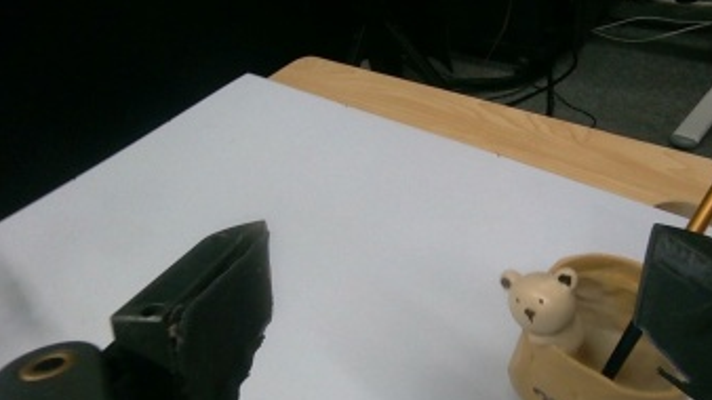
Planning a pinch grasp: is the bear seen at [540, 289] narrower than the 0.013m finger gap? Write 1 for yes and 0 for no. 0
